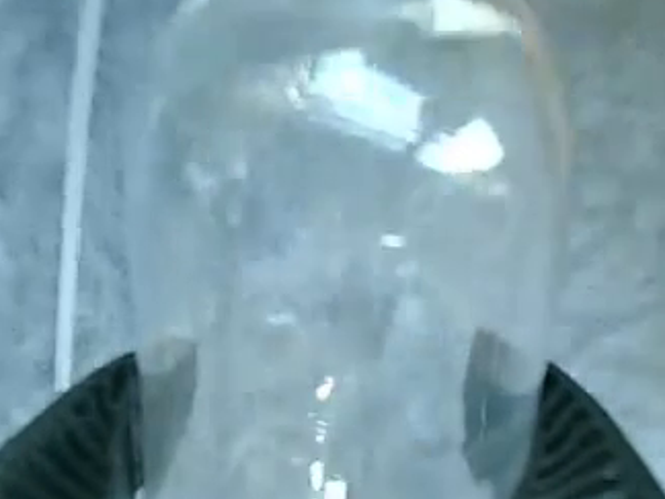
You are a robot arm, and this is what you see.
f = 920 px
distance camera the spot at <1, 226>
7.0 inches
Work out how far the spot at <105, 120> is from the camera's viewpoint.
6.8 inches
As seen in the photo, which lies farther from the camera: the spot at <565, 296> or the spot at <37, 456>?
the spot at <565, 296>
